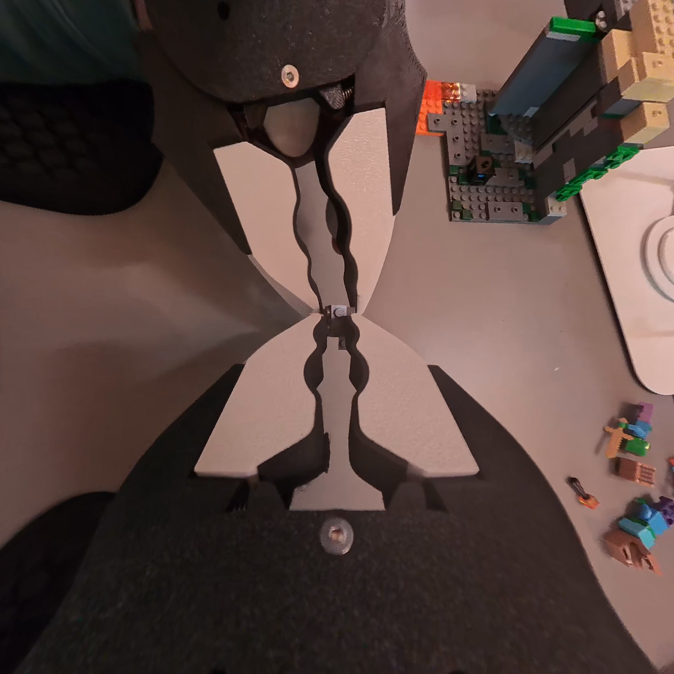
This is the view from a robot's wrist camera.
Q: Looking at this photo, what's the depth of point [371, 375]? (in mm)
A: 90 mm
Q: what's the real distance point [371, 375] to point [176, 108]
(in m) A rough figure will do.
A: 0.11 m
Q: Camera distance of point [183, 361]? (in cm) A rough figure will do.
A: 20 cm
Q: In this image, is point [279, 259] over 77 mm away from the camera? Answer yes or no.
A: Yes
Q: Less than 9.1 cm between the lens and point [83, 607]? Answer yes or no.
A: Yes
